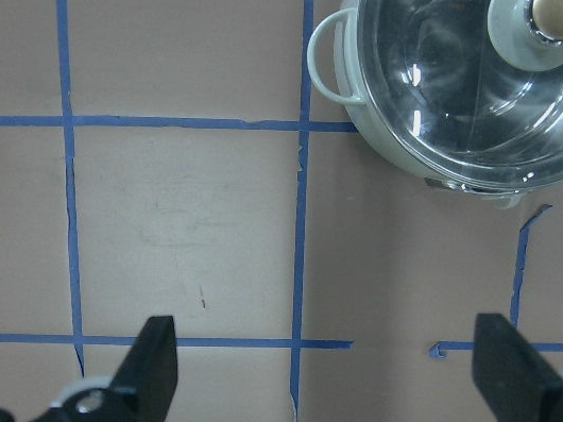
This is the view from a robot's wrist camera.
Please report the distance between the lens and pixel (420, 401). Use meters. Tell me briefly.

The camera is separated from pixel (420, 401) by 0.566 meters.

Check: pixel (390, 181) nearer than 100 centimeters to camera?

Yes.

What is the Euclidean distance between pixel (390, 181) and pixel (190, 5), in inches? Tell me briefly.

The distance of pixel (390, 181) from pixel (190, 5) is about 10.5 inches.

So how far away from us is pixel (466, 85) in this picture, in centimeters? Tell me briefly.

Seen from the camera, pixel (466, 85) lies at a depth of 44.6 centimeters.

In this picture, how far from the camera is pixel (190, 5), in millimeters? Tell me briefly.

The range from the camera to pixel (190, 5) is 484 millimeters.

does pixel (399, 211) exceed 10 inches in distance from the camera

Yes.

